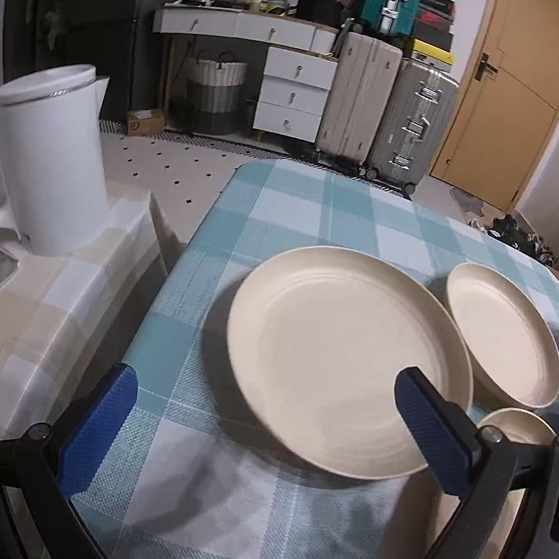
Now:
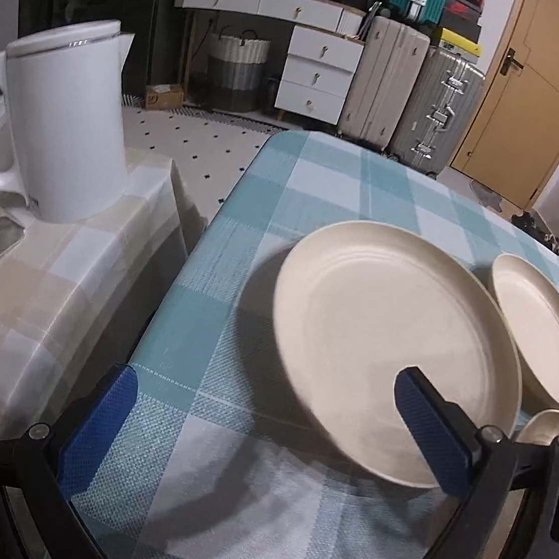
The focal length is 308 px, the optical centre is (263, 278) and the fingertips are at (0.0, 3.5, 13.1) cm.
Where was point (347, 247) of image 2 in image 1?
[300, 271]
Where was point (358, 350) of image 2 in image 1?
[309, 362]
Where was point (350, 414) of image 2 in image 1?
[301, 419]
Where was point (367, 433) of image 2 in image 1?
[318, 434]
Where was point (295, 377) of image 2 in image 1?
[249, 390]
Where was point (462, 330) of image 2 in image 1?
[414, 339]
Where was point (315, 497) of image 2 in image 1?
[272, 488]
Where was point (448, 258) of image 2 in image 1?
[401, 274]
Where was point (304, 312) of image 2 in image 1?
[258, 332]
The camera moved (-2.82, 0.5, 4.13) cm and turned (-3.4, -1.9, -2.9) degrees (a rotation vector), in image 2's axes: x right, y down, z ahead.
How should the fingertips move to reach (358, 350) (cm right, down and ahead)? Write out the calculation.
Same point in image 1: (309, 362)
Lens distortion: too large to triangulate
Estimated depth ≈ 23.0 cm
Right of the camera ≈ 7.5 cm
Down from the camera ≈ 5.7 cm
From the fingertips = (right, down, depth) − fingertips = (7.5, 5.7, 23.0) − (0.0, 3.5, 13.1) = (7.5, 2.2, 9.9) cm
Would closing now pinch that exact spot? no
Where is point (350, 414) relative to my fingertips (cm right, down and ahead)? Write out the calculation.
Same point in image 1: (301, 419)
Lens distortion: too large to triangulate
Estimated depth ≈ 19.2 cm
Right of the camera ≈ 6.0 cm
Down from the camera ≈ 9.5 cm
From the fingertips = (right, down, depth) − fingertips = (6.0, 9.5, 19.2) − (0.0, 3.5, 13.1) = (6.0, 6.0, 6.1) cm
Would closing now pinch that exact spot? no
